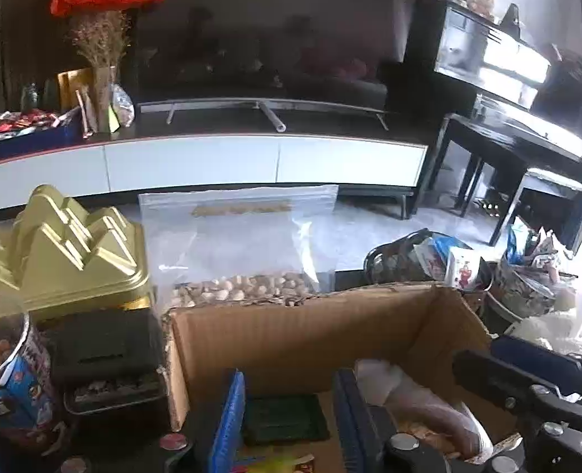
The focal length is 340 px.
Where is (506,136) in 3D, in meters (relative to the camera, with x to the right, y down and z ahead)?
(1.019, -0.522, 1.359)

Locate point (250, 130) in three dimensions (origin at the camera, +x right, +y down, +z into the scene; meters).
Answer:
(-0.148, -0.393, 1.216)

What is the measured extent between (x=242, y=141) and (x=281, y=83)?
1.355 feet

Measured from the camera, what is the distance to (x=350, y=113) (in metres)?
1.54

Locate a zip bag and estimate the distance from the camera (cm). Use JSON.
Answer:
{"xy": [248, 253], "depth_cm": 36.5}

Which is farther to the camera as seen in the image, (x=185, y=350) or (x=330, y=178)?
(x=330, y=178)

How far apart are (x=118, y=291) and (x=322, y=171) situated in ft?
3.75

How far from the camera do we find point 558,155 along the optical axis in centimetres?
146.6

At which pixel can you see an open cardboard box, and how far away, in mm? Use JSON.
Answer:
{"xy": [304, 325], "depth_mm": 255}

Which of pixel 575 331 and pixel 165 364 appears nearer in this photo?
pixel 165 364

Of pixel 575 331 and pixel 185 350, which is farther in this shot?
pixel 575 331

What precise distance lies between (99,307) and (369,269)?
1.242 feet

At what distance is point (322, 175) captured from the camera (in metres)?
1.37

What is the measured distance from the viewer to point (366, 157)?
1.37 metres

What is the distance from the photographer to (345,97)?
59.30 inches

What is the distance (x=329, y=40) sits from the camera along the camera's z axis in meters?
1.33

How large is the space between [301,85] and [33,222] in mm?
1376

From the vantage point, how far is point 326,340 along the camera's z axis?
0.902 ft

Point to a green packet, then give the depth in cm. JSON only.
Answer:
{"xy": [284, 420], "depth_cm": 28.2}

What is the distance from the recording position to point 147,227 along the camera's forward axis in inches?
12.54

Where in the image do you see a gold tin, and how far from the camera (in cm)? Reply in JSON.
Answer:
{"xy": [69, 259], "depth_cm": 27.5}
